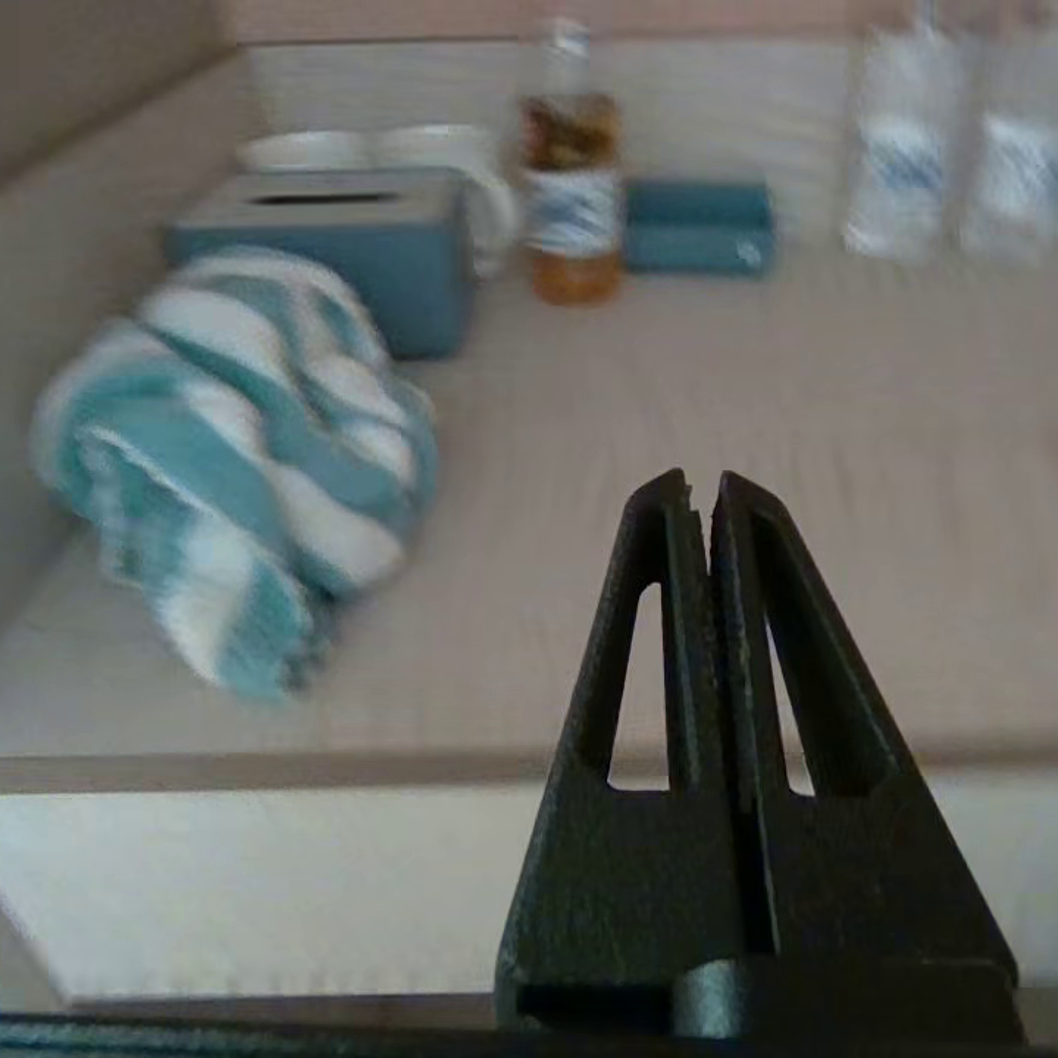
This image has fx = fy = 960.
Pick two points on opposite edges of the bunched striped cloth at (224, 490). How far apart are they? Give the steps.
True size: about 16.4 cm
Opposite edges: (117, 580), (389, 352)
Apparent size = sqrt((389 - 117)^2 + (580 - 352)^2) = 355 px
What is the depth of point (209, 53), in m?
0.631
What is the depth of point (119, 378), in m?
0.389
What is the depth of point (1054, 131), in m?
0.651
